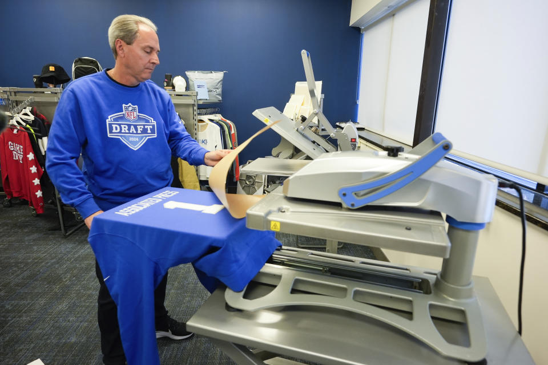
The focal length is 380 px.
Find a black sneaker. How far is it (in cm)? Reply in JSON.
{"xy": [174, 330], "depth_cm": 211.2}
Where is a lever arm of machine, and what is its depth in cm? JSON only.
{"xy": [395, 177], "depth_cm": 95.0}
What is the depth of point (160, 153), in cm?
176.0
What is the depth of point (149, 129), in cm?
172.3
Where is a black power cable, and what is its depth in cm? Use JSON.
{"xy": [522, 247], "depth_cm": 107.7}
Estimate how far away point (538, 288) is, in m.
1.39
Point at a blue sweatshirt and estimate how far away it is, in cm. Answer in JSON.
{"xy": [114, 142], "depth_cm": 162.3}
